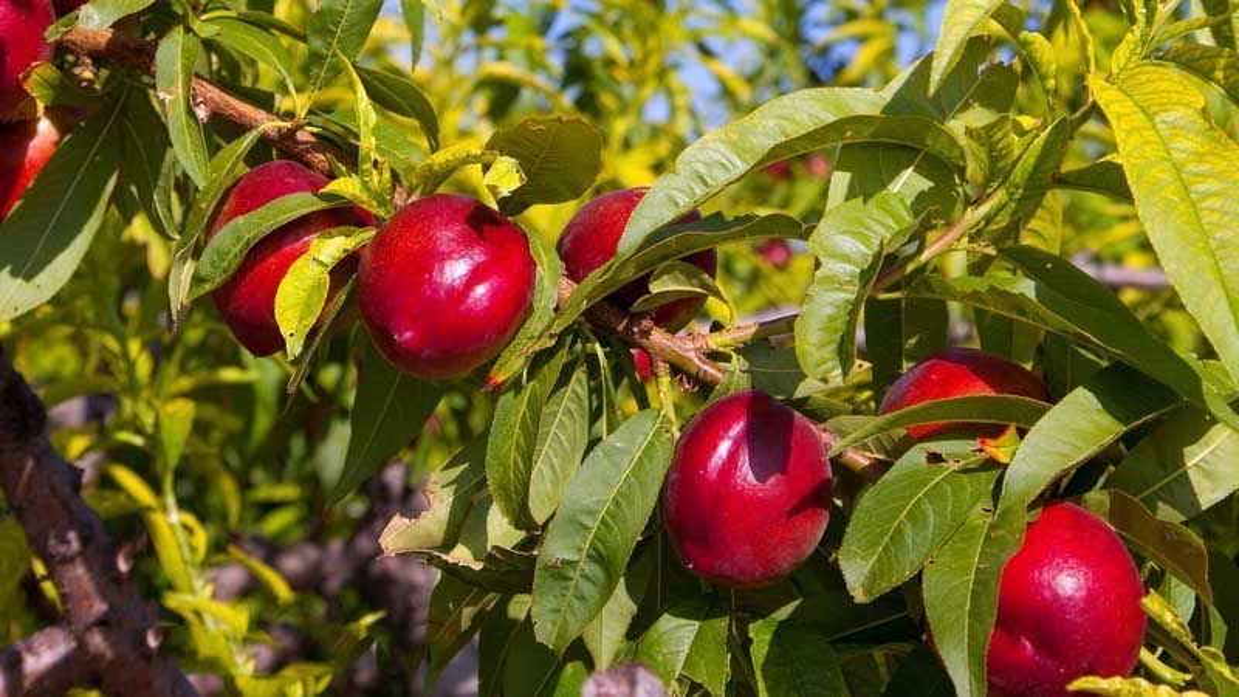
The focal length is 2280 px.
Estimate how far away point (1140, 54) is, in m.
0.756
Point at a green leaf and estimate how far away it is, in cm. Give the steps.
Position in the image: (779, 143)
Edge pixels: (634, 211), (937, 124)
Apparent size = √((937 − 634)² + (211 − 124)²) = 315 px
Actual size ≈ 10.4 cm
Depth = focal length × actual size ÷ apparent size = 2280 × 10.4 ÷ 315 = 75.3 cm
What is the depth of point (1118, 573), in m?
0.724
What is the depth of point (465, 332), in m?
0.762
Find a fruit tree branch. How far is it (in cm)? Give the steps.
Position in the image: (326, 152)
Edge pixels: (78, 28), (864, 462)
Apparent size = √((864 − 78)² + (462 − 28)²) = 898 px
Actual size ≈ 33.4 cm
Depth = focal length × actual size ÷ apparent size = 2280 × 33.4 ÷ 898 = 84.8 cm
